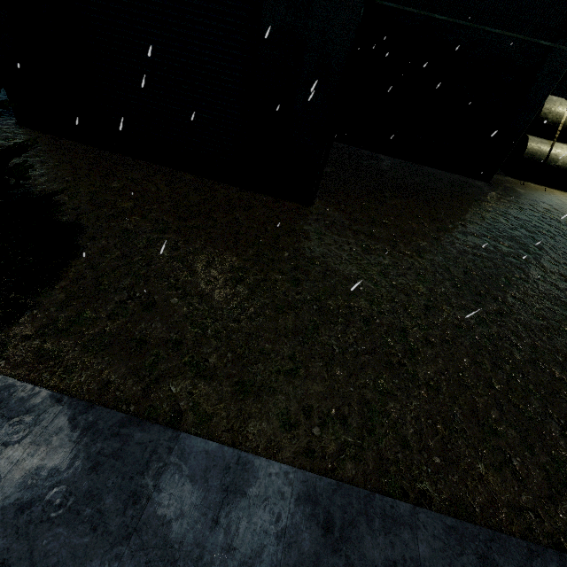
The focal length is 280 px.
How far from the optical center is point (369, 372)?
419cm

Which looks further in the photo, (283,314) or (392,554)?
(283,314)

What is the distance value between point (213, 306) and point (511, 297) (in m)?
6.64

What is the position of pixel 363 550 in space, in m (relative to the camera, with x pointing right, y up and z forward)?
(0.72, -2.41, 2.56)

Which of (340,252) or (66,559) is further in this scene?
(340,252)

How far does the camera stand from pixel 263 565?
7.75ft

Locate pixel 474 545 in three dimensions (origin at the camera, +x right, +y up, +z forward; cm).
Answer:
(185, -254, 275)

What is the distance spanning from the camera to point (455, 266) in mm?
7066

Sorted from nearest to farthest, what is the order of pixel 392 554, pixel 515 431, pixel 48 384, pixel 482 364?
1. pixel 392 554
2. pixel 48 384
3. pixel 515 431
4. pixel 482 364

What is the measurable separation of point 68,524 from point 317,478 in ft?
7.19

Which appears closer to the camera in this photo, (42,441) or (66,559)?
(66,559)

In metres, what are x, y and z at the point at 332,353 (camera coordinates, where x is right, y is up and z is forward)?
(0.75, -1.06, 4.33)

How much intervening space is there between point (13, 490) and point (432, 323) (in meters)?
5.91

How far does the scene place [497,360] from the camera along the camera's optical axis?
16.0 ft

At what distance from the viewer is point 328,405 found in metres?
3.68

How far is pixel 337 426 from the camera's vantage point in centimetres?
350

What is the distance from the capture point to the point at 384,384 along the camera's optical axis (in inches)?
161

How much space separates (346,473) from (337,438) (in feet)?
1.17

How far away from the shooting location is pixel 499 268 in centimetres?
740

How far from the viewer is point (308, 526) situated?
2.61 meters

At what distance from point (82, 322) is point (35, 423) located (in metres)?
1.43

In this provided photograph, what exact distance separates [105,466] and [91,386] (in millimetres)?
999

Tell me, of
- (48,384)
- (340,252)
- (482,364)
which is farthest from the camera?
(340,252)
